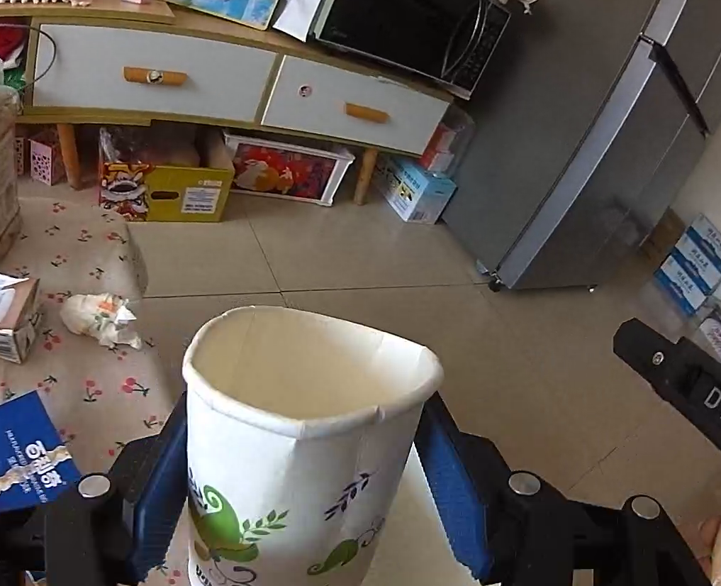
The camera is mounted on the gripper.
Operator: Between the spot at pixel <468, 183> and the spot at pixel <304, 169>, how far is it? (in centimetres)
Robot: 50.2 cm
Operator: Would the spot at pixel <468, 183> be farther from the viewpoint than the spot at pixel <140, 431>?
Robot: Yes
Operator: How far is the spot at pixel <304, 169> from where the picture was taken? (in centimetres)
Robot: 106.9 cm
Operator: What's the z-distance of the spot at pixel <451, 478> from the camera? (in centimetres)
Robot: 8.5 cm
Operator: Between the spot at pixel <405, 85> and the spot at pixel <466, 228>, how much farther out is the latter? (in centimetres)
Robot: 32.3 cm
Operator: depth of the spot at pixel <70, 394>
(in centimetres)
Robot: 22.4 cm
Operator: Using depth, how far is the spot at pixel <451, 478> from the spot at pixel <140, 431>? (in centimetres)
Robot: 22.0 cm
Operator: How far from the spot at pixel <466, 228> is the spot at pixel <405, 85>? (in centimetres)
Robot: 48.7 cm
